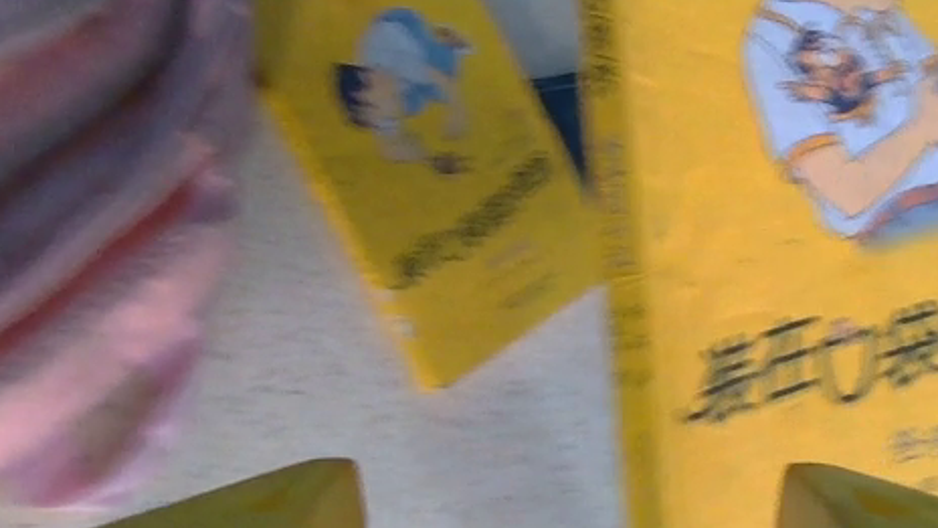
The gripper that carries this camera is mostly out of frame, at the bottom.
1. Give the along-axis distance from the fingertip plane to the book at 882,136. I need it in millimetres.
around 92 mm
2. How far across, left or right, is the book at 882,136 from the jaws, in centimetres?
6.7 cm right
